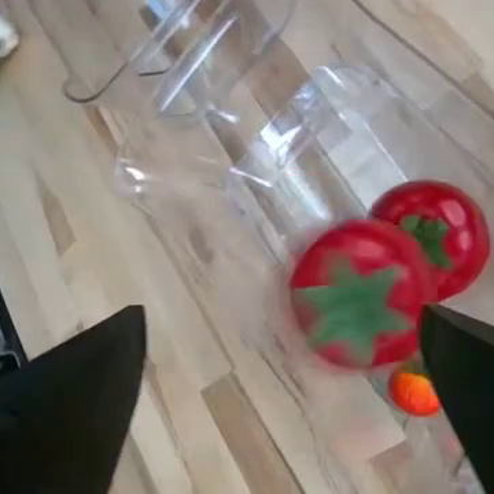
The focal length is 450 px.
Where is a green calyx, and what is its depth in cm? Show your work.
Position in the image: (427, 231)
Opposite edges: (421, 247), (447, 225)
Apparent size = sqrt((447 - 421)**2 + (247 - 225)**2) = 34 px
Actual size ~ 1.8 cm
Distance from the camera = focal length * actual size / apparent size = 450 * 1.8 / 34 = 23.8 cm
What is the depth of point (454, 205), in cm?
23.6
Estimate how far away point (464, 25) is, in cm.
28.3
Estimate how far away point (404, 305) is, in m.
0.23
